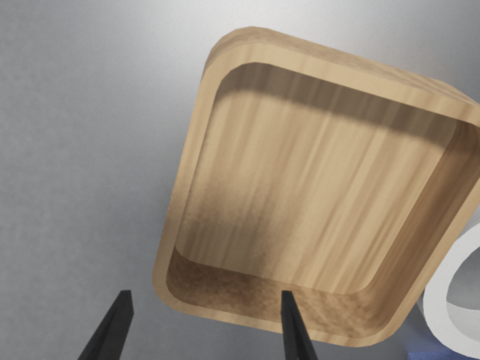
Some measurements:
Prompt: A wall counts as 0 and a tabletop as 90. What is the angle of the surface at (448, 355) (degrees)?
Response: 0

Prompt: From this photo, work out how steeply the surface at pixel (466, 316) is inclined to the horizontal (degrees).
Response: 90

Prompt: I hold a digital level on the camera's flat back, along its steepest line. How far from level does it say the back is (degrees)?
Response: 29

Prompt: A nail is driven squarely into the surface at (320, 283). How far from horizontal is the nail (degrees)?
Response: 90

